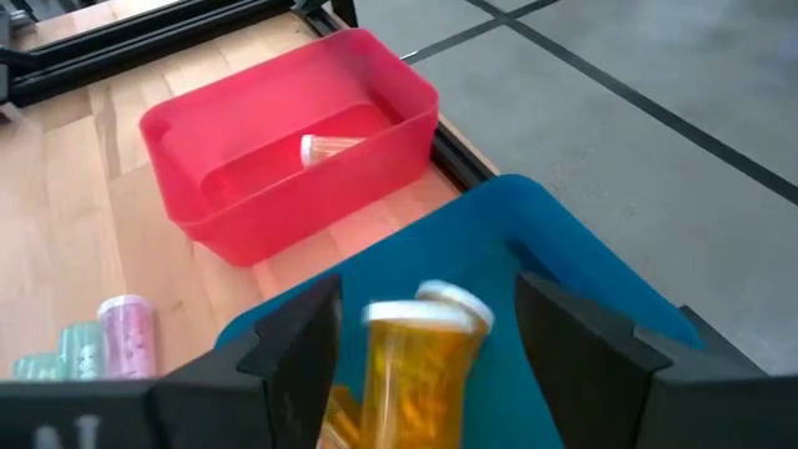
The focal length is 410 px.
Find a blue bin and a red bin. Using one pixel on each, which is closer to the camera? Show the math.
Blue bin: pixel (586, 281), depth ≈ 21.3 cm
Red bin: pixel (288, 139), depth ≈ 35.6 cm
Compare the depths: 21.3 < 35.6
Closer: blue bin
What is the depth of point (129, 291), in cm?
27.9
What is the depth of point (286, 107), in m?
0.34
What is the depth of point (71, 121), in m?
0.40
